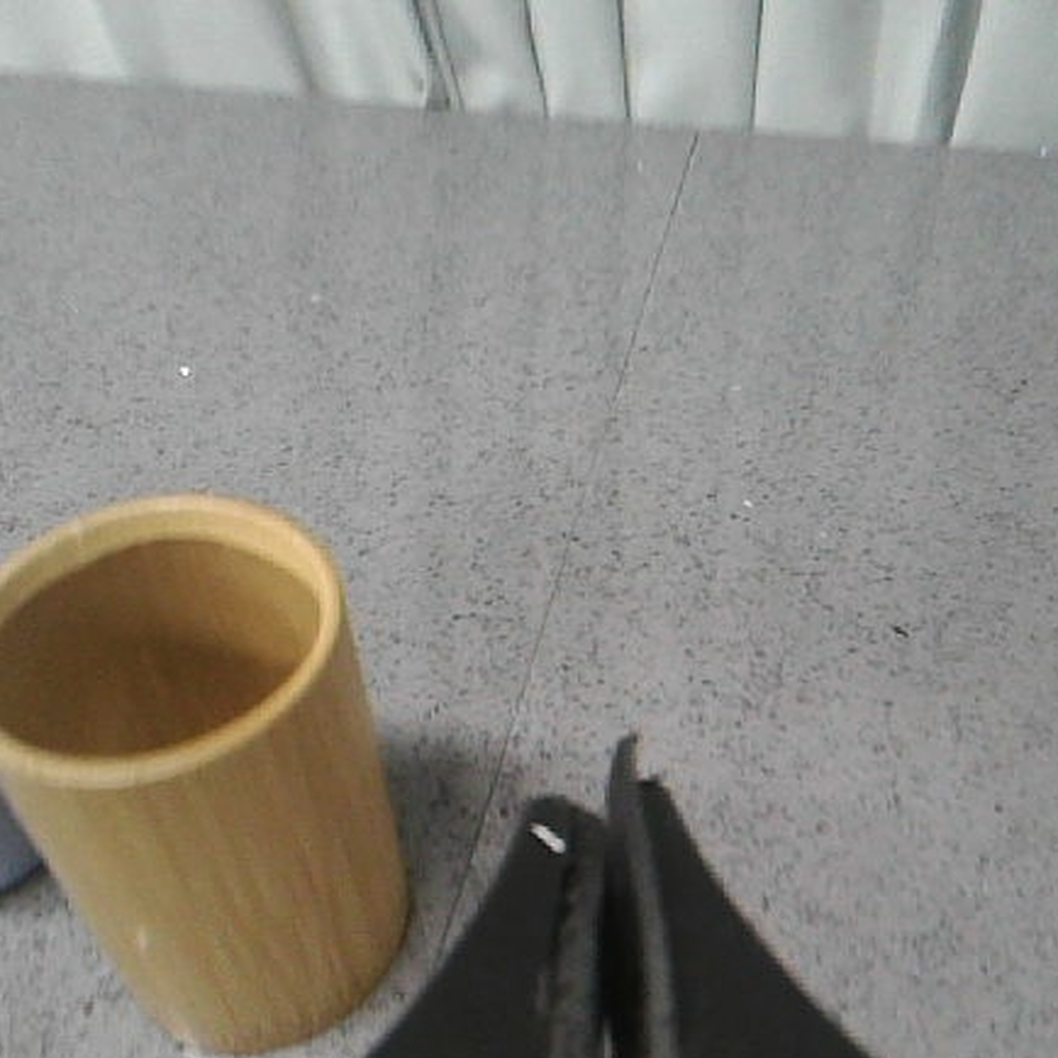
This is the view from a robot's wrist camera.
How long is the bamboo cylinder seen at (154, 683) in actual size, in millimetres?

Around 144 mm.

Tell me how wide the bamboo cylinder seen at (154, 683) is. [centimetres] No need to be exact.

Around 8 cm.

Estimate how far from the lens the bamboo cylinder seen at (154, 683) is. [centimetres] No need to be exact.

Around 31 cm.

